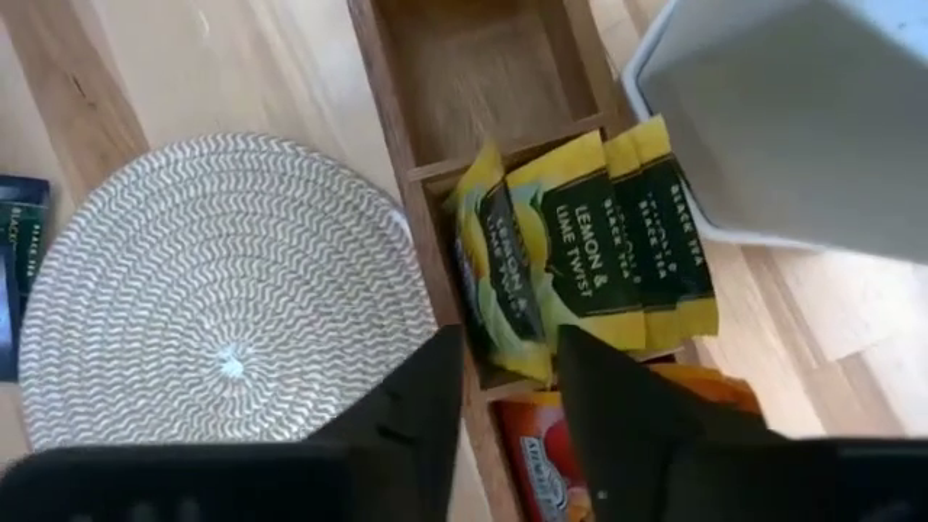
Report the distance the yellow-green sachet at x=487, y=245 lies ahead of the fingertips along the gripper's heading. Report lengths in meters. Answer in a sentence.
The fingertips would come level with the yellow-green sachet at x=487, y=245 after a forward move of 0.039 m.
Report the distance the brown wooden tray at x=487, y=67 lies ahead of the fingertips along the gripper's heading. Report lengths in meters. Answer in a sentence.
The fingertips would come level with the brown wooden tray at x=487, y=67 after a forward move of 0.113 m.
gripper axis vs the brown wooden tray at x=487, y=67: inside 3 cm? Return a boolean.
False
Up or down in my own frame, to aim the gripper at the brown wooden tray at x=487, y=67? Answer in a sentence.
For pointing at the brown wooden tray at x=487, y=67, the required vertical shift in the gripper frame is up.
